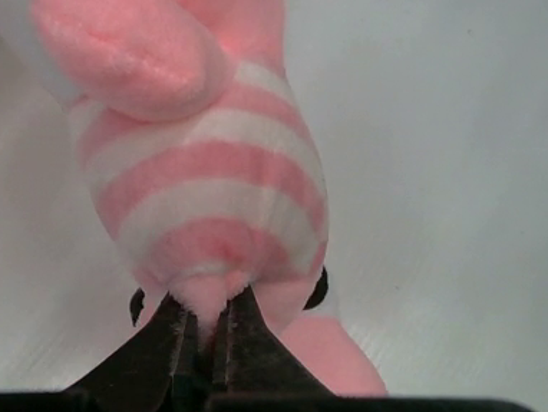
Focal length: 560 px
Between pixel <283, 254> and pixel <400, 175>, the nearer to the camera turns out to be pixel <283, 254>.
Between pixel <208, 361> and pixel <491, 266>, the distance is 28 cm.
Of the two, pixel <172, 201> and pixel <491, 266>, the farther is pixel <491, 266>.
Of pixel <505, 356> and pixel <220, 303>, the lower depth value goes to pixel <220, 303>.
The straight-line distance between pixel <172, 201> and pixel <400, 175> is 24 cm.
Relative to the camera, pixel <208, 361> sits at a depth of 9 cm.
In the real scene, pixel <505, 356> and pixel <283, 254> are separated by 24 cm, point to point.
